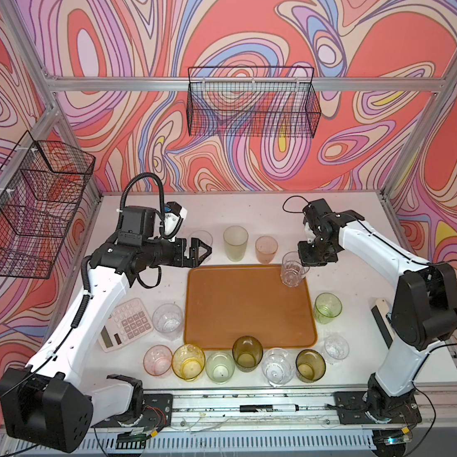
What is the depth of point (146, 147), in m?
1.111
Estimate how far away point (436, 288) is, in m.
0.533
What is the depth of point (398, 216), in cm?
121.7
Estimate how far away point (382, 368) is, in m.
0.651
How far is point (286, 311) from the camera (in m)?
0.908
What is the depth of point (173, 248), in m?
0.682
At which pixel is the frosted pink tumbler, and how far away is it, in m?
(266, 246), 1.018 m
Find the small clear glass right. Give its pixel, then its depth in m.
(336, 349), 0.834 m
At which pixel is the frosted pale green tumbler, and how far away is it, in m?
(236, 236), 0.977 m
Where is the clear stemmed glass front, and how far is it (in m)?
(278, 363), 0.823 m
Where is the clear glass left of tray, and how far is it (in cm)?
(167, 319), 89.6 cm
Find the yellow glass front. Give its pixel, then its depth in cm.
(188, 361), 82.5 cm
